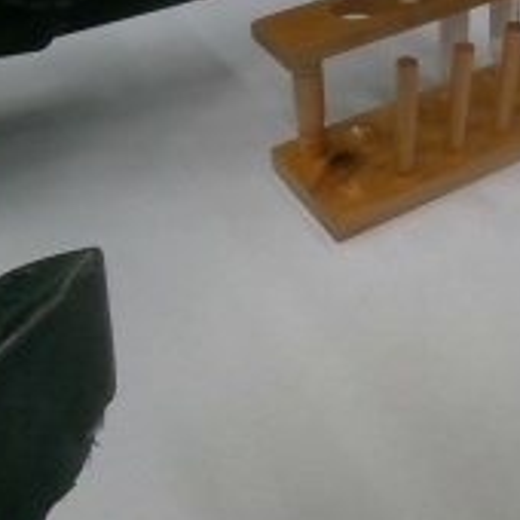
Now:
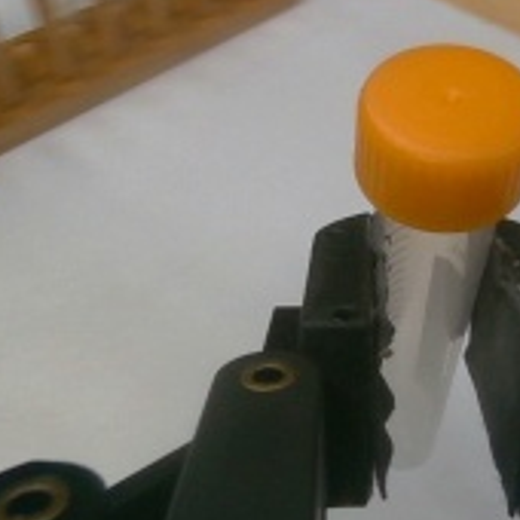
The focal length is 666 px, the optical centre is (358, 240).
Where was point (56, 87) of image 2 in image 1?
[442, 158]
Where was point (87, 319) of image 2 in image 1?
[500, 427]
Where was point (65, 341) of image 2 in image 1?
[481, 449]
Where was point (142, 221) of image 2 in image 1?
out of view
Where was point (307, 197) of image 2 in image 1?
out of view
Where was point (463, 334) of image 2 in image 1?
out of view
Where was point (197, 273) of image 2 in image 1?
out of view
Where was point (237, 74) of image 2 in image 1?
out of view
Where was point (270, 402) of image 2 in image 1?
on the gripper
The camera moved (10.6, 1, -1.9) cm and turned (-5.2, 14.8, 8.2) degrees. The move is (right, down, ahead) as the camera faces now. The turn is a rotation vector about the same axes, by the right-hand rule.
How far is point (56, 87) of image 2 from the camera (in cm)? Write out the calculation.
Match in image 1: (442, 158)
Lens distortion: small
With the camera's turn undone = (442, 158) rotated by (5.2, -14.8, -8.2) degrees = (252, 96)
Shift in x = 252 - 56 = 196 px
Pixels from centre = 252 - 358 = -106 px
Depth = (focal length * move right - pixels from centre * move ahead) / shift = (666 * 10.6 - (-106) * (-1.9)) / 196 = (7059.6 - 201.4) / 196 = 6858.2 / 196 = 35.0 cm
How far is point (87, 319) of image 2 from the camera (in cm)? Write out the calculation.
Match in image 1: (500, 427)
Lens distortion: small
With the camera's turn undone = (500, 427) rotated by (5.2, -14.8, -8.2) degrees = (345, 350)
Shift in x = 345 - 87 = 258 px
Pixels from centre = 345 - 358 = -13 px
Depth = (focal length * move right - pixels from centre * move ahead) / shift = (666 * 10.6 - (-13) * (-1.9)) / 258 = (7059.6 - 24.7) / 258 = 7034.9 / 258 = 27.3 cm
